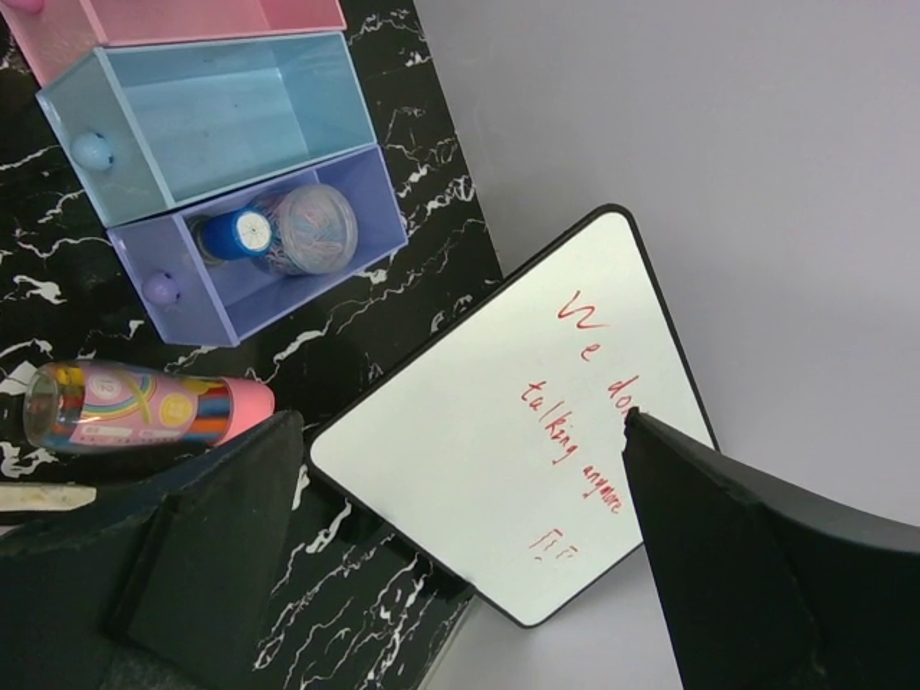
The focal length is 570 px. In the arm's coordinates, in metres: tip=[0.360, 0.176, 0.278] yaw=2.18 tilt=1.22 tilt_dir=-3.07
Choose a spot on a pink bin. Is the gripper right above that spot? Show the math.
Pink bin: pixel (52, 29)
Where the gripper would land: (107, 410)
Offset right in the image ≈ -0.031 m
Offset up in the image ≈ 0.181 m
Image right, in the arm's axes = (cos(yaw), sin(yaw)) = (cos(2.18), sin(2.18)) = (-0.572, 0.820)
Image up, in the arm's axes = (-sin(yaw), cos(yaw)) = (-0.820, -0.572)
Move = offset right * image right + offset up * image up = -0.031 * (-0.572, 0.820) + 0.181 * (-0.820, -0.572) = (-0.131, -0.129) m
New position = tip + move = (0.360, 0.176) + (-0.131, -0.129) = (0.229, 0.047) m
Distance to move = sqrt((-0.131)^2 + (-0.129)^2) = 0.184 m
Lined up (within 0.02 m)? 0.184 >= 0.02, so no
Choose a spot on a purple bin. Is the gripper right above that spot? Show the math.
Purple bin: pixel (199, 305)
Where the gripper would land: (107, 410)
Offset right in the image ≈ 0.037 m
Offset up in the image ≈ 0.055 m
Image right, in the arm's axes = (cos(yaw), sin(yaw)) = (cos(2.18), sin(2.18)) = (-0.572, 0.820)
Image up, in the arm's axes = (-sin(yaw), cos(yaw)) = (-0.820, -0.572)
Move = offset right * image right + offset up * image up = 0.037 * (-0.572, 0.820) + 0.055 * (-0.820, -0.572) = (-0.066, -0.001) m
New position = tip + move = (0.360, 0.176) + (-0.066, -0.001) = (0.294, 0.175) m
Distance to move = sqrt((-0.066)^2 + (-0.001)^2) = 0.066 m
Lined up (within 0.02 m)? 0.066 >= 0.02, so no
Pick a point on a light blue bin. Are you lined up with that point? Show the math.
Light blue bin: pixel (164, 128)
Where the gripper would land: (107, 410)
Offset right in the image ≈ 0.040 m
Offset up in the image ≈ 0.171 m
Image right, in the arm's axes = (cos(yaw), sin(yaw)) = (cos(2.18), sin(2.18)) = (-0.572, 0.820)
Image up, in the arm's axes = (-sin(yaw), cos(yaw)) = (-0.820, -0.572)
Move = offset right * image right + offset up * image up = 0.040 * (-0.572, 0.820) + 0.171 * (-0.820, -0.572) = (-0.163, -0.065) m
New position = tip + move = (0.360, 0.176) + (-0.163, -0.065) = (0.197, 0.111) m
Distance to move = sqrt((-0.163)^2 + (-0.065)^2) = 0.175 m
Lined up (within 0.02 m)? 0.175 >= 0.02, so no
